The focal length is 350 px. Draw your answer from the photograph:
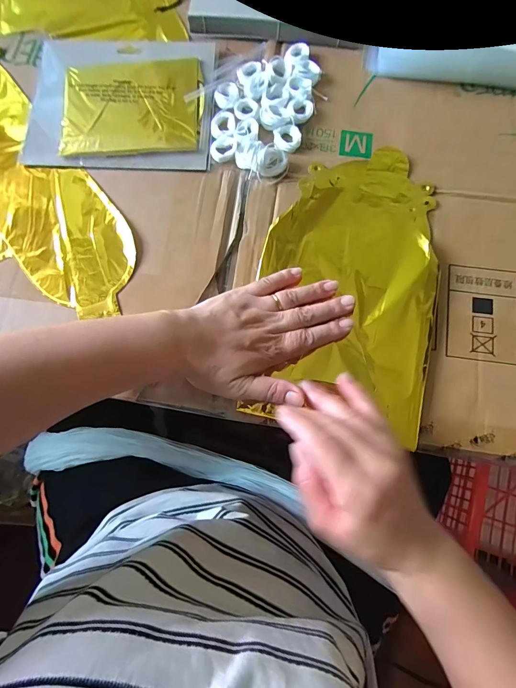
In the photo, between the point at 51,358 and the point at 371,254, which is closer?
the point at 51,358

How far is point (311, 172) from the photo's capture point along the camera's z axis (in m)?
0.355

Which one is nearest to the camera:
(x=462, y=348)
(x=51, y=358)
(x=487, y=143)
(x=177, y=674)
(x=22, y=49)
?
(x=177, y=674)

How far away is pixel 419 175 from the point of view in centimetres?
35.2

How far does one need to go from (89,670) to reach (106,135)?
1.425 ft

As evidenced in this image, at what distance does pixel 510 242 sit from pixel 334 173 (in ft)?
0.602

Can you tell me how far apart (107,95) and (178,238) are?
7.54 inches

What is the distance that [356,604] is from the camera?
405mm

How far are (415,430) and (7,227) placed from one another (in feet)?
1.447

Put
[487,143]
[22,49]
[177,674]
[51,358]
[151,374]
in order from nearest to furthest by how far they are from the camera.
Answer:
[177,674] < [51,358] < [151,374] < [487,143] < [22,49]

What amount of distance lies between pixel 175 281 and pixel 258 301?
0.085 meters

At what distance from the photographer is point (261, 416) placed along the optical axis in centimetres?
31.1

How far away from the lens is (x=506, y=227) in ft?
1.111

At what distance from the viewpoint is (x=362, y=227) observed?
339 millimetres

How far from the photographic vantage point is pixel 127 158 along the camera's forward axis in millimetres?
366

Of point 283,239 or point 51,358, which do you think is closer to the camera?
point 51,358

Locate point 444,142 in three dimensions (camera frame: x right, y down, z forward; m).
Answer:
(0.196, -0.212, 0.363)

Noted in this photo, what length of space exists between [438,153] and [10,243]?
44.9cm

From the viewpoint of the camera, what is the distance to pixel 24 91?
1.310 ft

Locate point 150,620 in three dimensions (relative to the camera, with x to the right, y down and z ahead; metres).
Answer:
(-0.060, 0.155, 0.194)

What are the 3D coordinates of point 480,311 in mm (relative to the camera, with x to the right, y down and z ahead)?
(207, -31, 323)

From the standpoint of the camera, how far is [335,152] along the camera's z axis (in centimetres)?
36.6

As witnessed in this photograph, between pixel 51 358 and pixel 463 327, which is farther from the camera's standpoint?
pixel 463 327
